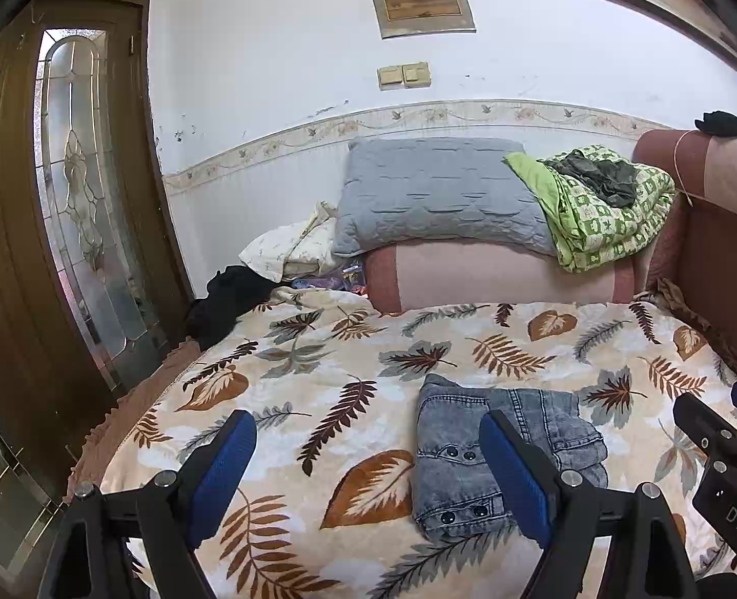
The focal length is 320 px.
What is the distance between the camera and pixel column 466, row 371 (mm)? 550 millimeters
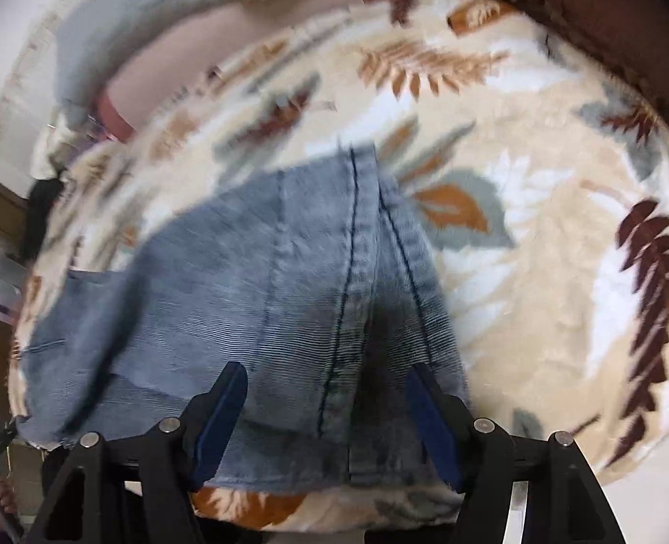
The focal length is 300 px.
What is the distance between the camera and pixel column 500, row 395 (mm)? 119 millimeters
